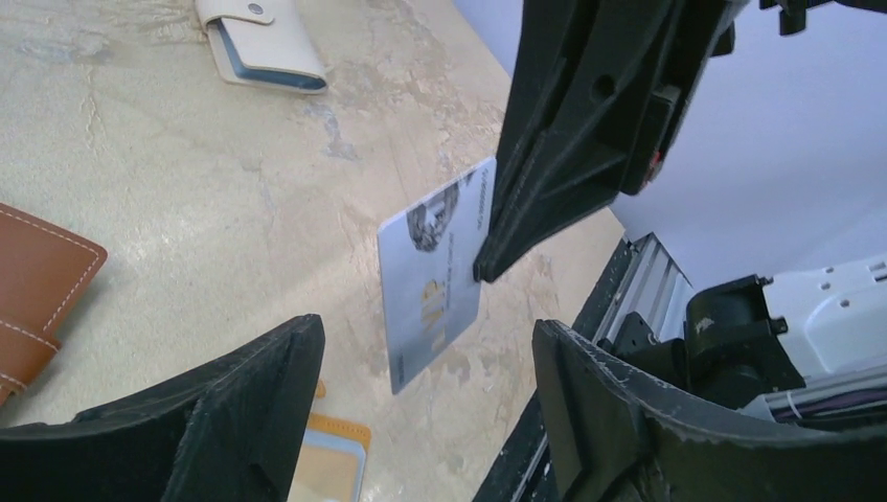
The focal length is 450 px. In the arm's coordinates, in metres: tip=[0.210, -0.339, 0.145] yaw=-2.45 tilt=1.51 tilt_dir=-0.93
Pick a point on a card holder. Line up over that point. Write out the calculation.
Card holder: pixel (259, 42)
Where the gripper would land: (285, 427)
Error right in the image ≈ -0.087 m
Error up in the image ≈ 0.242 m
Image right, in the arm's axes = (cos(yaw), sin(yaw)) = (cos(-2.45), sin(-2.45)) = (-0.770, -0.638)
Image up, in the arm's axes = (-sin(yaw), cos(yaw)) = (0.638, -0.770)
Move = error right * image right + error up * image up = -0.087 * (-0.770, -0.638) + 0.242 * (0.638, -0.770) = (0.221, -0.131) m
New position = tip + move = (0.210, -0.339) + (0.221, -0.131) = (0.431, -0.470) m
Distance to move = sqrt(0.221^2 + (-0.131)^2) = 0.257 m
Already lined up (within 0.02 m)? 0.257 >= 0.02, so no
